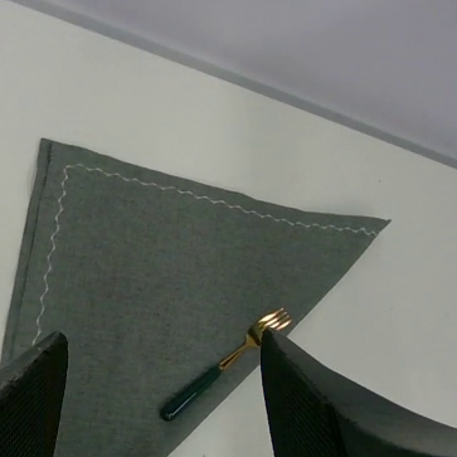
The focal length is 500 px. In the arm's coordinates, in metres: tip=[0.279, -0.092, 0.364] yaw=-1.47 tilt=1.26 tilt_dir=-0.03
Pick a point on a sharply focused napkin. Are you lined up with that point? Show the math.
Sharply focused napkin: pixel (154, 267)
Spot straight below the gripper: (18, 416)
Gap right in the image: about 0.132 m
Gap up in the image: about 0.164 m
Image right, in the arm's axes = (cos(yaw), sin(yaw)) = (cos(-1.47), sin(-1.47)) = (0.101, -0.995)
Image up, in the arm's axes = (-sin(yaw), cos(yaw)) = (0.995, 0.101)
Move = gap right * image right + gap up * image up = 0.132 * (0.101, -0.995) + 0.164 * (0.995, 0.101) = (0.177, -0.115) m
New position = tip + move = (0.279, -0.092) + (0.177, -0.115) = (0.456, -0.207) m
Distance to move = sqrt(0.177^2 + (-0.115)^2) = 0.211 m
Lined up (within 0.02 m)? 0.211 >= 0.02, so no
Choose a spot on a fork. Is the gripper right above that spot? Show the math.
Fork: pixel (188, 397)
Spot straight below the gripper: (18, 416)
Gap right in the image: about 0.168 m
Gap up in the image: about 0.023 m
Image right, in the arm's axes = (cos(yaw), sin(yaw)) = (cos(-1.47), sin(-1.47)) = (0.101, -0.995)
Image up, in the arm's axes = (-sin(yaw), cos(yaw)) = (0.995, 0.101)
Move = gap right * image right + gap up * image up = 0.168 * (0.101, -0.995) + 0.023 * (0.995, 0.101) = (0.040, -0.165) m
New position = tip + move = (0.279, -0.092) + (0.040, -0.165) = (0.319, -0.257) m
Distance to move = sqrt(0.040^2 + (-0.165)^2) = 0.170 m
Lined up (within 0.02 m)? 0.170 >= 0.02, so no
